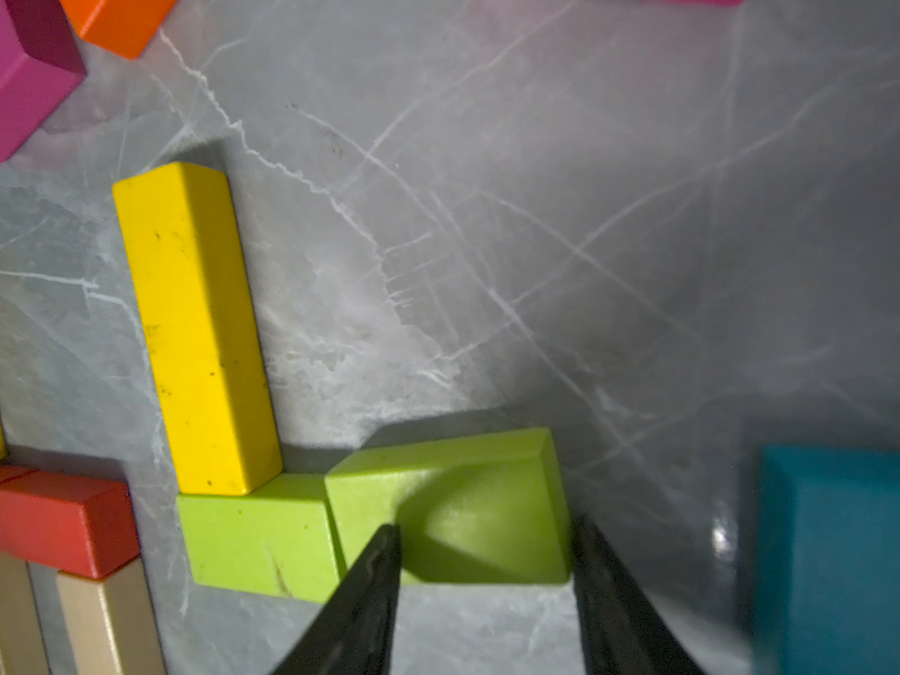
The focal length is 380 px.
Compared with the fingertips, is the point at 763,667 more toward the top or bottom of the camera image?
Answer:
The point at 763,667 is nearer the bottom of the camera image than the fingertips.
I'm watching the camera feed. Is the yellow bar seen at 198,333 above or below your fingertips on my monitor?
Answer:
The yellow bar seen at 198,333 appears above the fingertips in the photo.
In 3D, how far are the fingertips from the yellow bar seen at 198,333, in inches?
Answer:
About 3.6 inches from the yellow bar seen at 198,333.
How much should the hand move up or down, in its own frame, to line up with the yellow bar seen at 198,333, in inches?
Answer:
The gripper's vertical error to the yellow bar seen at 198,333, expressed in its own frame, is 1.6 inches up.
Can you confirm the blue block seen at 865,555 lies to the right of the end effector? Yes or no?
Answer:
yes
